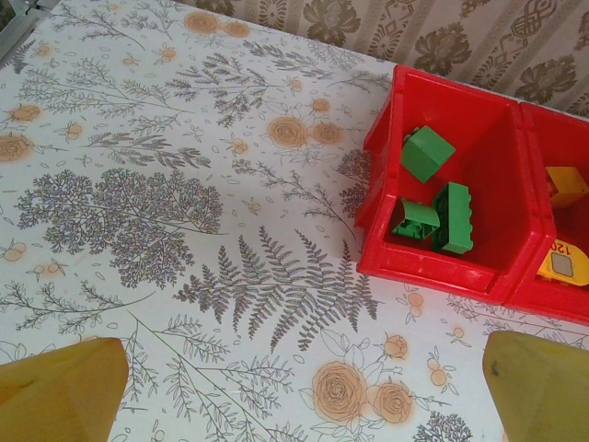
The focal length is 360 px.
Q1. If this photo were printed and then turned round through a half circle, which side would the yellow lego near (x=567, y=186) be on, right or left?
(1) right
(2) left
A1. 2

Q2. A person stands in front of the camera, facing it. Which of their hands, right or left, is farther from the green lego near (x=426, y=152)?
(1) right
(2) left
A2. 1

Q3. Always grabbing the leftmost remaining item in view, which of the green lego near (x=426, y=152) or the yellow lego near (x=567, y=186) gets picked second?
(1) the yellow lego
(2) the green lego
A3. 1

